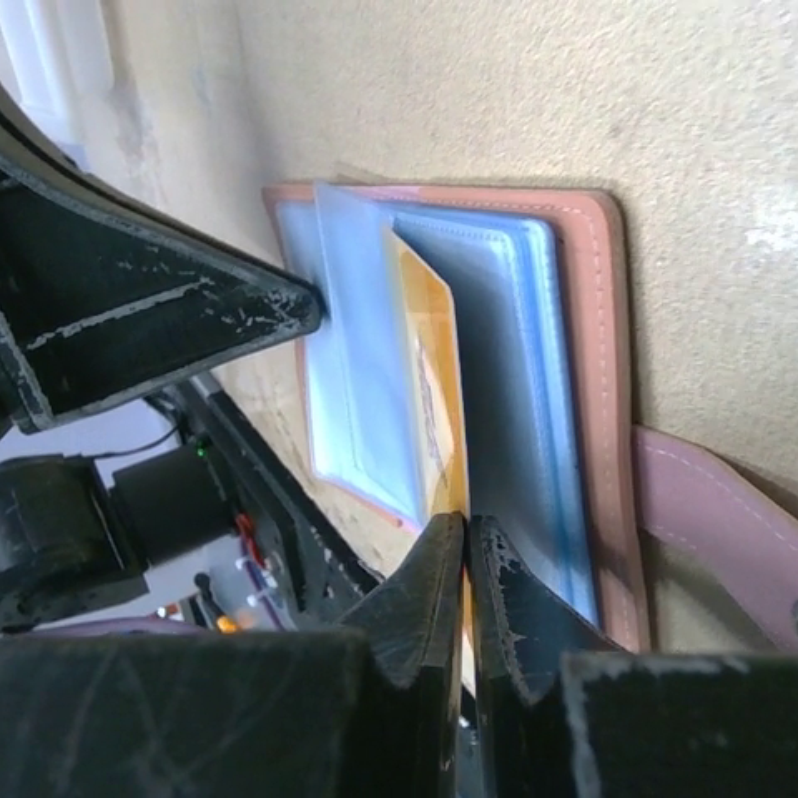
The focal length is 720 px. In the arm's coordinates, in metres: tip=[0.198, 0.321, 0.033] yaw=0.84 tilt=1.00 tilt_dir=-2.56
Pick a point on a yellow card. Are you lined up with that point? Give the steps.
Yellow card: pixel (426, 366)
Where the gripper would land if it went straight down: (558, 494)
Gap right in the image ≈ -0.027 m
Gap up in the image ≈ 0.024 m
Image right, in the arm's axes = (cos(yaw), sin(yaw)) = (cos(0.84), sin(0.84)) = (0.667, 0.745)
Image up, in the arm's axes = (-sin(yaw), cos(yaw)) = (-0.745, 0.667)
Move = gap right * image right + gap up * image up = -0.027 * (0.667, 0.745) + 0.024 * (-0.745, 0.667) = (-0.036, -0.004) m
Goal = tip + move = (0.198, 0.321) + (-0.036, -0.004) = (0.162, 0.317) m
Length of the move = sqrt((-0.036)^2 + (-0.004)^2) = 0.036 m
Lined up (within 0.02 m)? 0.036 >= 0.02, so no
